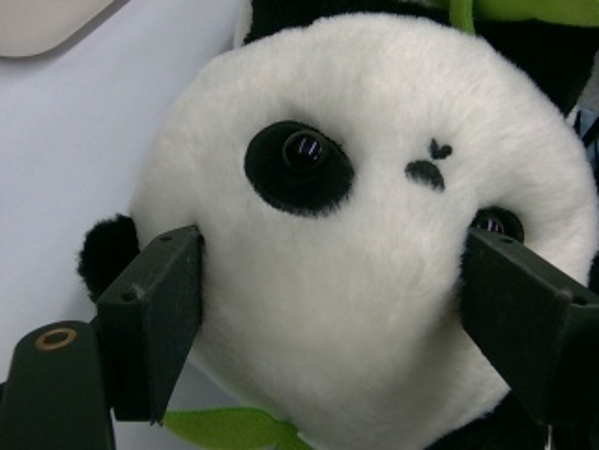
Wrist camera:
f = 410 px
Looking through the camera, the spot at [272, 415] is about 0.110 meters away.
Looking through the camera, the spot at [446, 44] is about 0.091 meters away.
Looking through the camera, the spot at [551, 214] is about 0.098 meters away.
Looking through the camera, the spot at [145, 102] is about 0.212 meters away.
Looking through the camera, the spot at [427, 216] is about 0.089 meters away.
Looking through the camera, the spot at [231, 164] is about 0.095 meters away.
